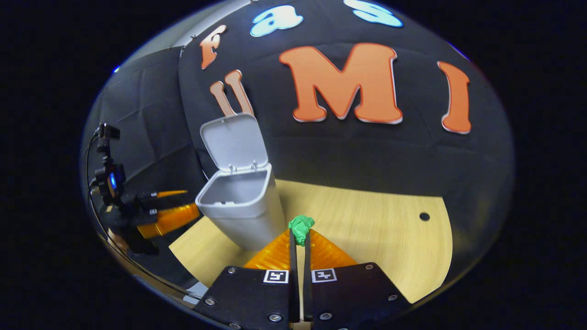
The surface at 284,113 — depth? Roughly 537 millimeters.
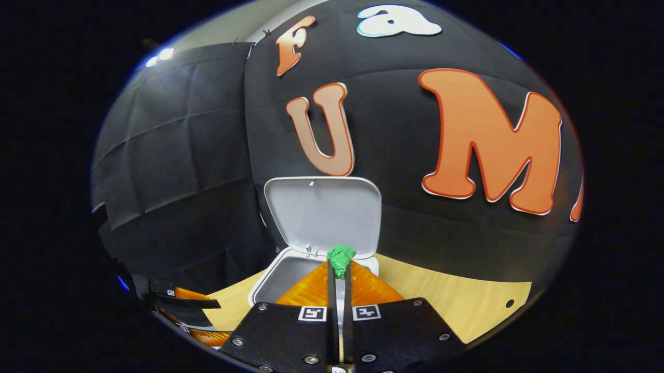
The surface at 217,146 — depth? Roughly 647 millimeters.
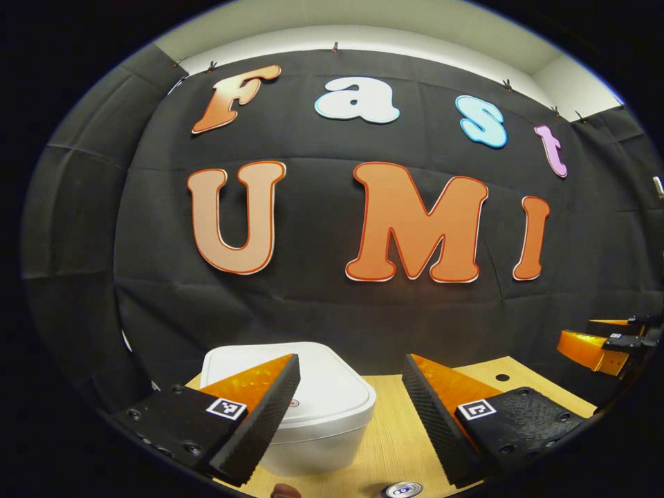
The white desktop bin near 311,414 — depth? Roughly 186 millimeters.
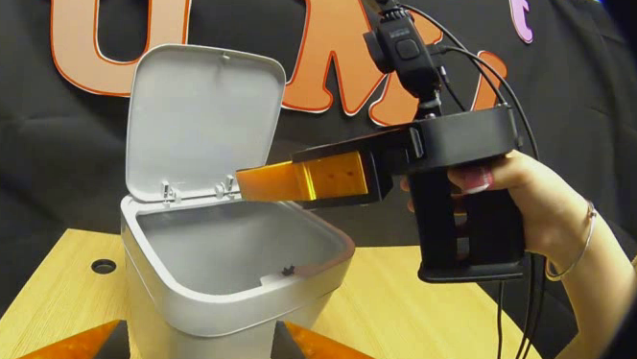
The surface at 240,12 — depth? Roughly 470 millimeters.
